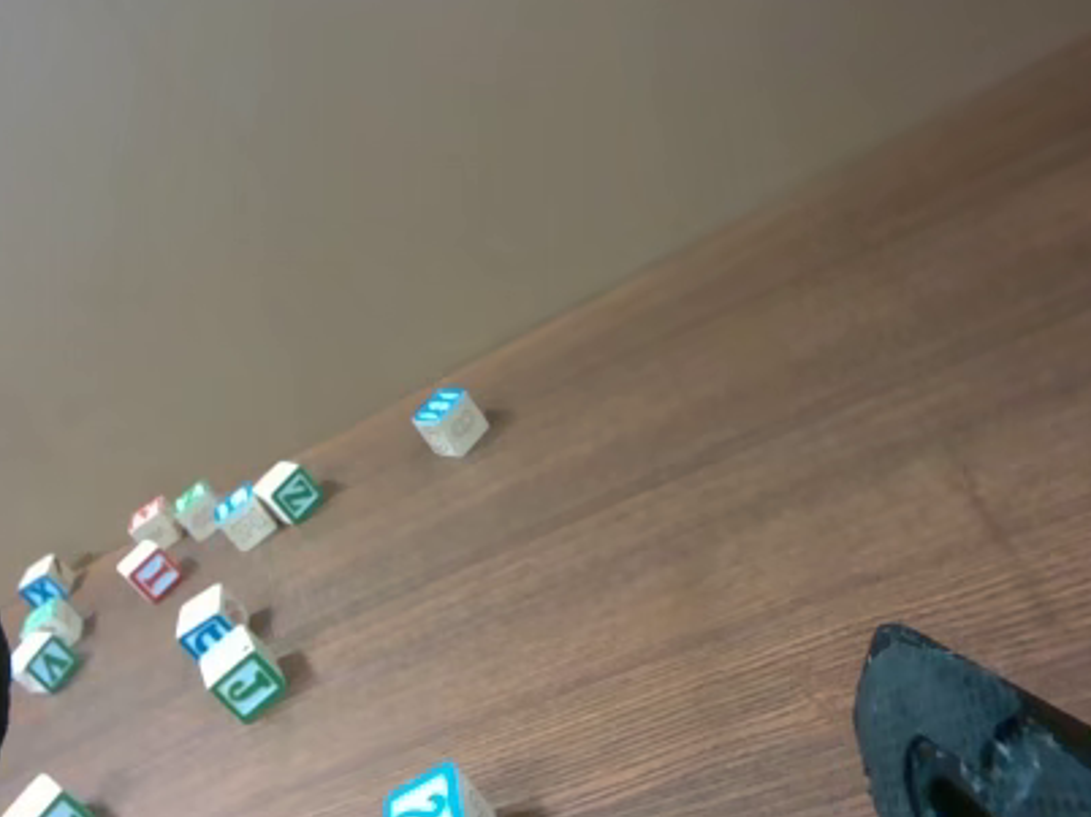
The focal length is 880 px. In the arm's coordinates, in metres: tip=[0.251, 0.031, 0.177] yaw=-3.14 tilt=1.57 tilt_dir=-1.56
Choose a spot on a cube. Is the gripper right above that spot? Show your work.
Cube: pixel (240, 671)
Where the gripper would land: below the picture
Error right in the picture ≈ -0.224 m
Error up in the picture ≈ 0.256 m
Picture right, in the arm's axes = (cos(yaw), sin(yaw)) = (cos(-3.14), sin(-3.14)) = (-1.000, -0.002)
Picture up, in the arm's axes = (-sin(yaw), cos(yaw)) = (0.002, -1.000)
Move = error right · picture right + error up · picture up = -0.224 · (-1.000, -0.002) + 0.256 · (0.002, -1.000) = (0.225, -0.256) m
Target = tip + move = (0.251, 0.031) + (0.225, -0.256) = (0.476, -0.225) m
Distance to move = √(0.225² + (-0.256)²) = 0.341 m
Lined up (within 0.02 m)? 0.341 ≥ 0.02, so no
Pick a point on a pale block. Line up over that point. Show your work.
Pale block: pixel (451, 424)
Where the gripper would land: below the picture
Error right in the picture ≈ -0.100 m
Error up in the picture ≈ 0.396 m
Picture right, in the arm's axes = (cos(yaw), sin(yaw)) = (cos(-3.14), sin(-3.14)) = (-1.000, -0.002)
Picture up, in the arm's axes = (-sin(yaw), cos(yaw)) = (0.002, -1.000)
Move = error right · picture right + error up · picture up = -0.100 · (-1.000, -0.002) + 0.396 · (0.002, -1.000) = (0.101, -0.396) m
Target = tip + move = (0.251, 0.031) + (0.101, -0.396) = (0.352, -0.365) m
Distance to move = √(0.101² + (-0.396)²) = 0.409 m
Lined up already (within 0.02 m)? 0.409 ≥ 0.02, so no
